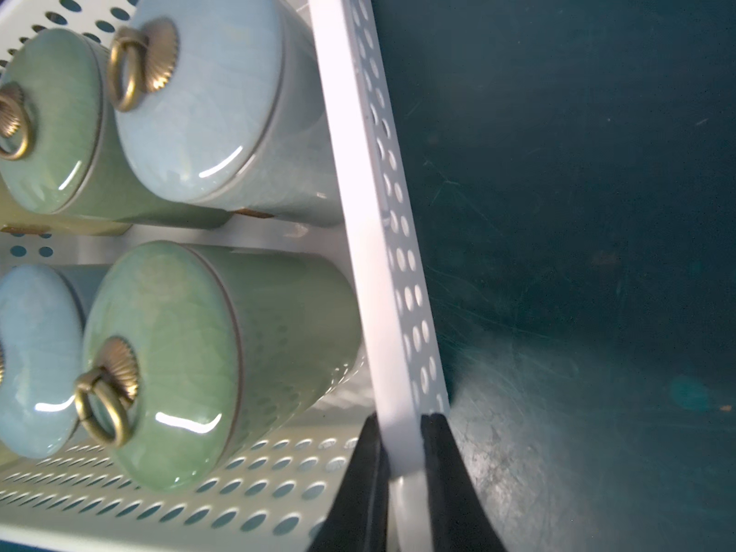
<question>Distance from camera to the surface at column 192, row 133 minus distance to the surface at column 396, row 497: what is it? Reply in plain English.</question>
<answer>Subtracting the depth of the surface at column 396, row 497 from that of the surface at column 192, row 133 gives 3.2 centimeters.</answer>
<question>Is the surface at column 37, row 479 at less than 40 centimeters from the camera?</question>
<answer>yes</answer>
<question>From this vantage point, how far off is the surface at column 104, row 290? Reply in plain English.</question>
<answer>The camera sees the surface at column 104, row 290 at a depth of 12.6 centimeters.</answer>
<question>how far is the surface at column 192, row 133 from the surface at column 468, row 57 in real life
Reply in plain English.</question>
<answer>A straight line from the surface at column 468, row 57 to the surface at column 192, row 133 would be 13.0 centimeters long.</answer>
